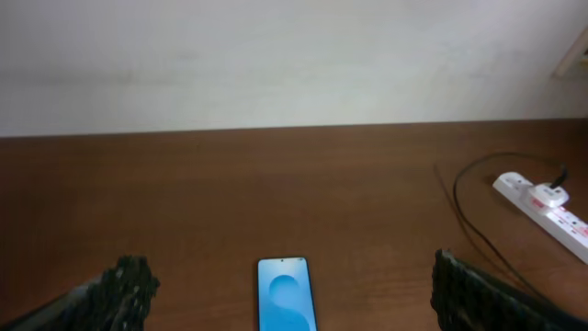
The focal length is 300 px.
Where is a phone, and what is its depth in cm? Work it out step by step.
Location: (285, 292)
Edges: (258, 295), (310, 293)
Size in the image = √((310 − 258)² + (295 − 293)²) = 52 px
Real size ≈ 7.2 cm
Depth = focal length × real size ÷ size in the image = 300 × 7.2 ÷ 52 = 41.5 cm
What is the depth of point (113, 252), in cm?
43.4
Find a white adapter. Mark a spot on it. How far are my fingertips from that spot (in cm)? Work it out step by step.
Where the fingertips would meet: pixel (291, 271), depth ≈ 9.5 cm
White adapter: pixel (539, 200), depth ≈ 52.9 cm
Forward = object depth − fingertip depth = 52.9 − 9.5 = 43.4 cm
Right of the fingertips ≈ 44.0 cm
Down from the fingertips ≈ 2.9 cm
Distance = √(forward² + right² + down²) = √(43.4² + 44.0² + 2.9²) = 61.9 cm
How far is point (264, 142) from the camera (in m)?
0.647
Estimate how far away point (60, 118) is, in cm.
57.8
